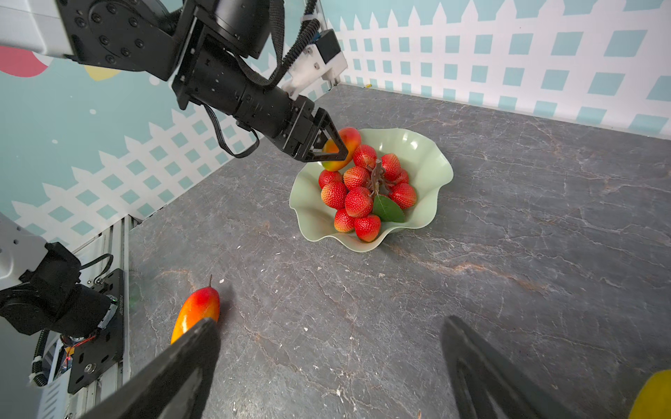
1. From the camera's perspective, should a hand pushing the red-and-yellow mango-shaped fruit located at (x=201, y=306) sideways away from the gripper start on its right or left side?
right
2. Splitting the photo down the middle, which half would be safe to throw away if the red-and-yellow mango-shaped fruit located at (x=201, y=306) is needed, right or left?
right
